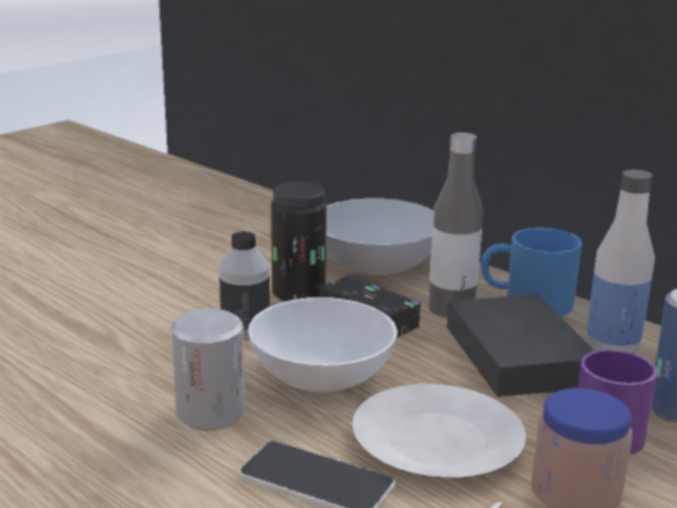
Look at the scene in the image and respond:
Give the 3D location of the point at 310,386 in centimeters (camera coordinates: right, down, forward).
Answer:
(-3.0, 14.4, 108.1)

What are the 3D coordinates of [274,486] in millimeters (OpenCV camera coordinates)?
(-60, 220, 941)

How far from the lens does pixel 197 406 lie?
102.4 centimetres

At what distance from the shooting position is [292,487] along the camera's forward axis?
3.076 ft

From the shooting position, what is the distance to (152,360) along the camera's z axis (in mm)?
1176

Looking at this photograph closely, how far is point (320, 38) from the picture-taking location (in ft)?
6.398

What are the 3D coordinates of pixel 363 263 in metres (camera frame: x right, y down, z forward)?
(0.033, 0.013, 1.367)

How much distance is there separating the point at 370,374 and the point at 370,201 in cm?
46.5

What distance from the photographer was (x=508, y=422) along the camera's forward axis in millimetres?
1042

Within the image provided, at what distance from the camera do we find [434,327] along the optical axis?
127.2cm

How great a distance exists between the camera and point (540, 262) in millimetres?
1275

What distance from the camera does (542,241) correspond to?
1350mm

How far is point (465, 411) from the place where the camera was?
3.519 ft

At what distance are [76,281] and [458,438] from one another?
619mm
